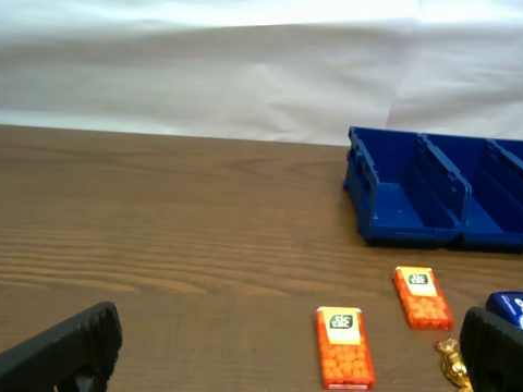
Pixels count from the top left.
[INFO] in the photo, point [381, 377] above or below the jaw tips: below
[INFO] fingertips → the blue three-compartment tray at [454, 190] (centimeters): 33.8
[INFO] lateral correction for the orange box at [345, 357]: right
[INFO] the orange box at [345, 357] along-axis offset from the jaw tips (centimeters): 11.3
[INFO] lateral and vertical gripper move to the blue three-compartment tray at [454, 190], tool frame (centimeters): 16.6 to the right, 8.8 down
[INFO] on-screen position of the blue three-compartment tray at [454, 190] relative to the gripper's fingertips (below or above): above
